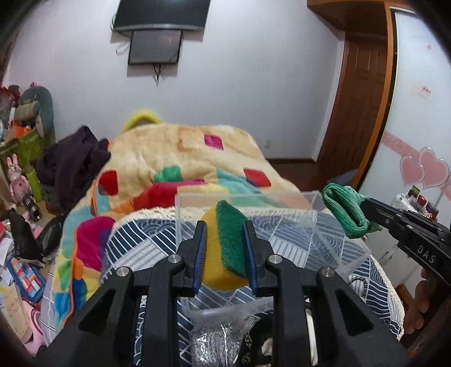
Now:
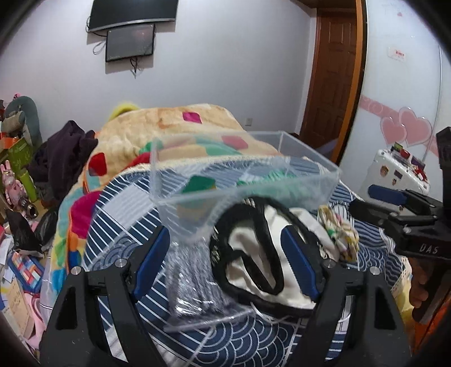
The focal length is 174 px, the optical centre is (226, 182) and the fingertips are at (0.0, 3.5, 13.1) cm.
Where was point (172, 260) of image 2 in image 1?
[197, 338]
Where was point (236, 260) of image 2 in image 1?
[266, 364]
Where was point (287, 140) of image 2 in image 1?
[319, 200]
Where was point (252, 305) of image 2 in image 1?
out of view
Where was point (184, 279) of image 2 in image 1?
[208, 355]
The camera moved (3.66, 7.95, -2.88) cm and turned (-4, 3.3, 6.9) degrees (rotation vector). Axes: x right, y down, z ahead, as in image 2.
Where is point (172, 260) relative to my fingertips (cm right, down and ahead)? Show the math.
In image 1: (197, 338)
Lens distortion: too large to triangulate
Estimated depth ~ 15.0 cm
Right of the camera ~ -5.2 cm
Down from the camera ~ 7.5 cm
From the fingertips = (right, down, depth) - fingertips = (-5.2, 7.5, 15.0) - (0.0, 3.5, 13.1) = (-5.2, 4.0, 1.9) cm
Is that point where the fingertips would close? no
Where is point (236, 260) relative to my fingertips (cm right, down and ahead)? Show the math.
In image 1: (266, 364)
Lens distortion: too large to triangulate
Estimated depth ~ 12.4 cm
Right of the camera ~ 0.8 cm
Down from the camera ~ 6.0 cm
From the fingertips = (right, down, depth) - fingertips = (0.8, 6.0, 12.4) - (0.0, 3.5, 13.1) = (0.8, 2.5, -0.7) cm
Is that point where the fingertips would close? no
